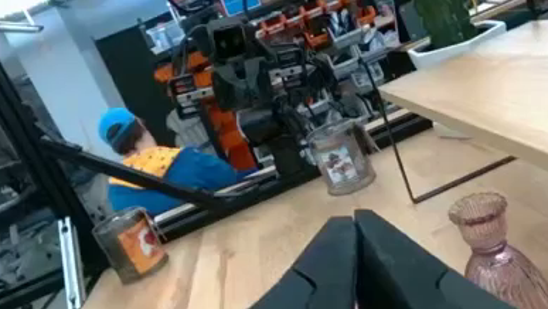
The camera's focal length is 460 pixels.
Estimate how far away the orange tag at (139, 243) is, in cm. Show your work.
Actual size ≈ 6.7 cm
Edge pixels: (130, 228), (154, 267)
Size in pixels = √((154 − 130)² + (267 − 228)²) = 46 px
Depth = focal length × actual size / size in pixels = 460 × 6.7 / 46 = 67.0 cm
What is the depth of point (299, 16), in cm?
227.4
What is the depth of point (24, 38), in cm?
434.7
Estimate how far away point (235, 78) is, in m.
0.594
